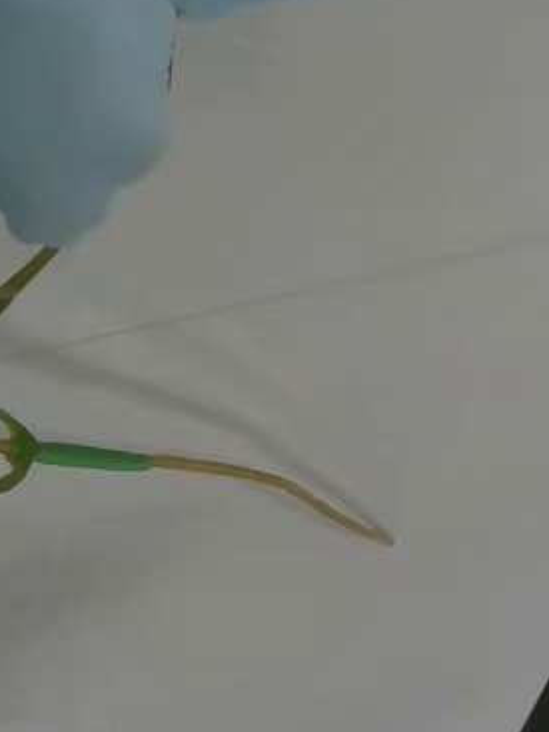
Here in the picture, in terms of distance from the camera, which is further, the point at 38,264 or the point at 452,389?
the point at 452,389

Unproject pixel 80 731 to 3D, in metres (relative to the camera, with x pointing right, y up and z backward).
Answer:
(-0.057, -0.108, -0.234)

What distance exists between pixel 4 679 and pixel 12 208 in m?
0.130

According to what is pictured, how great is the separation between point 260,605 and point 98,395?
116mm

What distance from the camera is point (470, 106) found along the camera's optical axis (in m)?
0.182

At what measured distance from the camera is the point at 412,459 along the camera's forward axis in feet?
0.842

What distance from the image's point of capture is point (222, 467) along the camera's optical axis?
0.204m

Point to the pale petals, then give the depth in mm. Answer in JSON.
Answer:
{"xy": [2, 0], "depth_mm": 110}

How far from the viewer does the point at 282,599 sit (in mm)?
259

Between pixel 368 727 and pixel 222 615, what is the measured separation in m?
0.168

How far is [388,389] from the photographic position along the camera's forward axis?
8.92 inches

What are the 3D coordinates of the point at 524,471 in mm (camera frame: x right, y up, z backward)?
(99, -42, -312)

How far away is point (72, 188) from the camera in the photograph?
0.135 m

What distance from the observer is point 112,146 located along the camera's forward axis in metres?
0.134

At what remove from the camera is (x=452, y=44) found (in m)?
0.168

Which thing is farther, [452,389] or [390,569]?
[390,569]

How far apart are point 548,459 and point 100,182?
0.795ft
